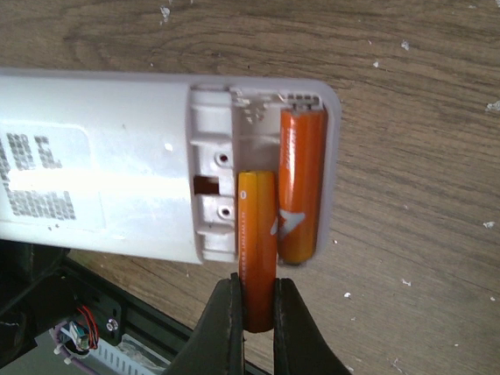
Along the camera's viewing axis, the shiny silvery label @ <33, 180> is 9.4 cm out.
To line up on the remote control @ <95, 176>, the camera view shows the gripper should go up.
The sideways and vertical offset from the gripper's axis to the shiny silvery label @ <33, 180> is 6.7 cm to the left and 3.0 cm up.
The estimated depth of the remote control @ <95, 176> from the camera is 9.1 cm.
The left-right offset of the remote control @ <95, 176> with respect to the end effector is 4.8 cm to the left.
